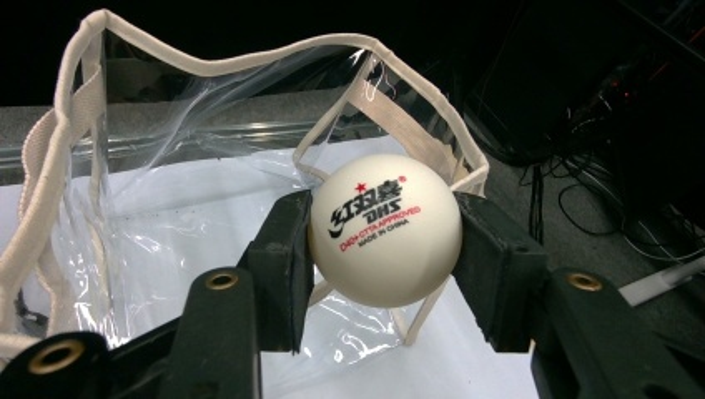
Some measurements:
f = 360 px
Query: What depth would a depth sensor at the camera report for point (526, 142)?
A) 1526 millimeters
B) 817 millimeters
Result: A) 1526 millimeters
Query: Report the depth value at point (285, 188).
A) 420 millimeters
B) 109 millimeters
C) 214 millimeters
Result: A) 420 millimeters
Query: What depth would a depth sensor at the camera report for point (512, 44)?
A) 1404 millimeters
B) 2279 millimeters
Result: A) 1404 millimeters
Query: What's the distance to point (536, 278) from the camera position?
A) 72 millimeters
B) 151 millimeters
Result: A) 72 millimeters
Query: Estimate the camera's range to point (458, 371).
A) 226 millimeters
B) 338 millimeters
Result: B) 338 millimeters
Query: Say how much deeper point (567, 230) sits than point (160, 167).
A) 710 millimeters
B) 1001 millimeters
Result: B) 1001 millimeters
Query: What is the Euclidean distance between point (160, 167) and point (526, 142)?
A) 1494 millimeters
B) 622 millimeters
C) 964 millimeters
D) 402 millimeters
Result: A) 1494 millimeters
